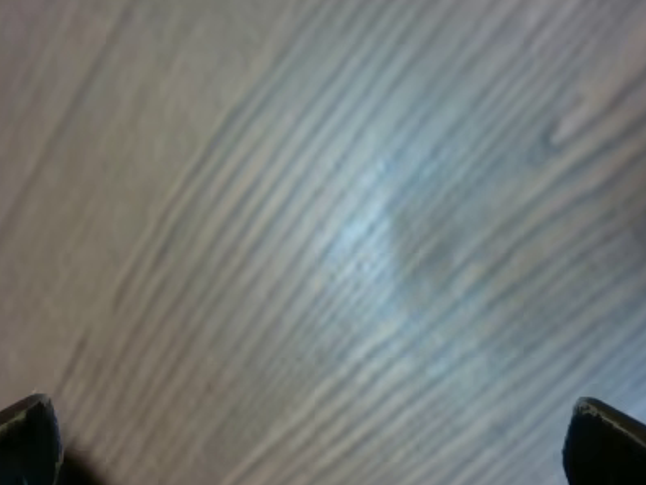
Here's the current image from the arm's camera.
The camera is separated from the point at x=100, y=213 by 0.293 metres.
The estimated depth of the point at x=591, y=466 from the camera is 0.089 metres.
In this photo, of the point at x=54, y=164 and the point at x=294, y=155, the more distant one is the point at x=54, y=164.
